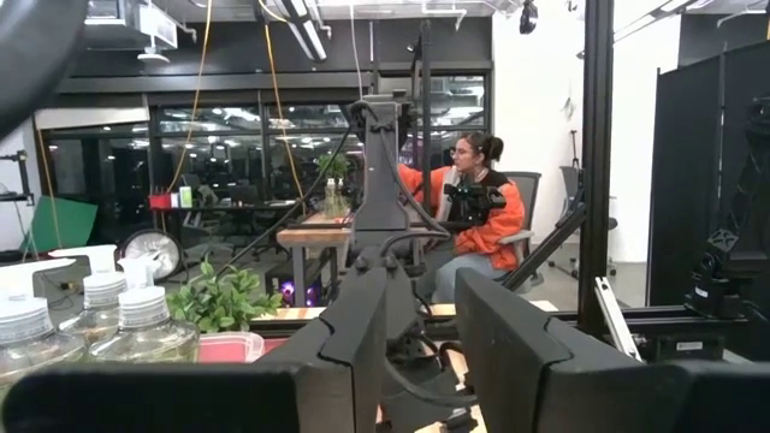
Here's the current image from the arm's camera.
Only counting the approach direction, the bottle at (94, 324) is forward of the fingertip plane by 12.8cm.
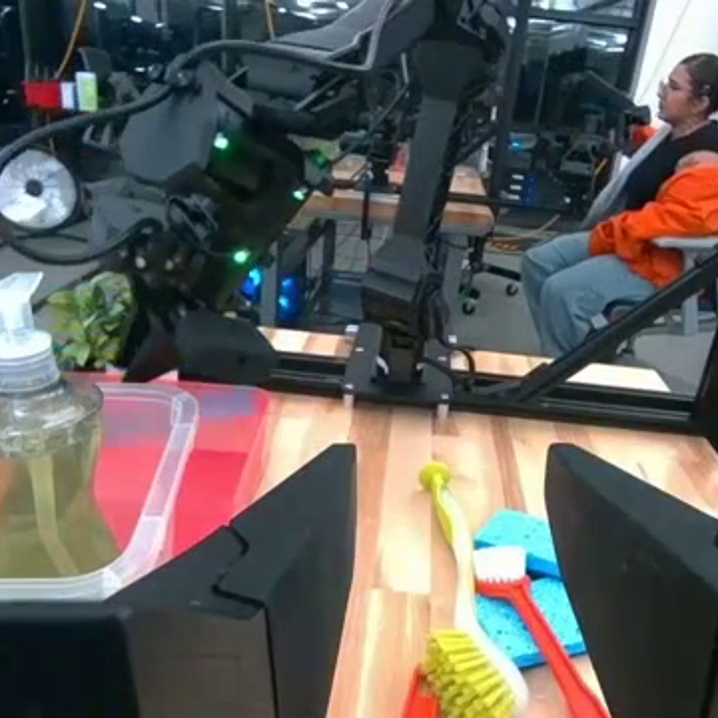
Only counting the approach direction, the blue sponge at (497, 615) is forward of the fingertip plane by 24.9cm.
